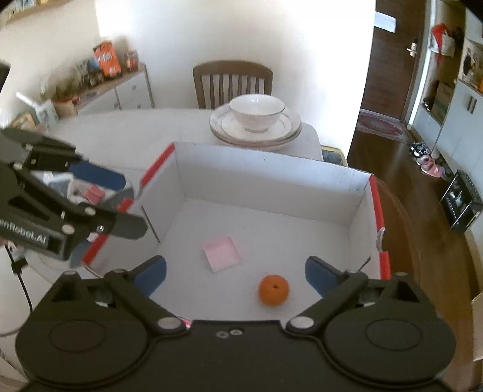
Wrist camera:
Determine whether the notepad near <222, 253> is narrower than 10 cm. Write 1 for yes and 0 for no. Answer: 1
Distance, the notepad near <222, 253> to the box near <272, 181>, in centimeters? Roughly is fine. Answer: roughly 12 cm
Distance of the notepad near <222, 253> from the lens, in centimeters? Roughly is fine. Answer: roughly 30 cm
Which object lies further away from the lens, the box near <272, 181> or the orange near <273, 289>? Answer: the box
